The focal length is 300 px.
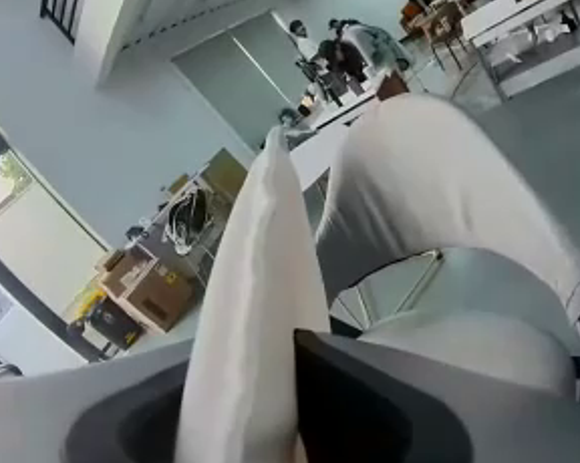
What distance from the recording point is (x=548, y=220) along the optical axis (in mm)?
263

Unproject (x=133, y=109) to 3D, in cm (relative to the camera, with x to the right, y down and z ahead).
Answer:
(-196.0, -148.5, 333.8)

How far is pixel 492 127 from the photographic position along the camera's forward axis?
1.55m

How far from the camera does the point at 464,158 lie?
368mm

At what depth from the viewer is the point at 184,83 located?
3.84 metres

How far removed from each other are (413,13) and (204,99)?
4240 millimetres

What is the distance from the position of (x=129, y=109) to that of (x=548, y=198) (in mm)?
4043

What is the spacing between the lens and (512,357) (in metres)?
0.38

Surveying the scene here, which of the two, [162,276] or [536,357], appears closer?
[536,357]

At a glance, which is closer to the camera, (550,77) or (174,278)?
(550,77)

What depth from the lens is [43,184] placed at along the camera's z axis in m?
2.78

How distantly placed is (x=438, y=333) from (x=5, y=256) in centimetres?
384.7

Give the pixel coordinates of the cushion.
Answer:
(244, 339)

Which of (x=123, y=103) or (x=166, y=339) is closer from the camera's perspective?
(x=166, y=339)

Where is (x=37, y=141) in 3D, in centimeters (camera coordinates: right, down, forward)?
(-273.9, -88.6, 260.8)

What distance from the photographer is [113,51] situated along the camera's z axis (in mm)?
2636

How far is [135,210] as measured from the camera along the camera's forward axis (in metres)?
3.28

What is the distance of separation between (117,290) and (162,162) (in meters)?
1.67

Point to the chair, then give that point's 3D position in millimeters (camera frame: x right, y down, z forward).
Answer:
(466, 192), at (254, -51, 404)
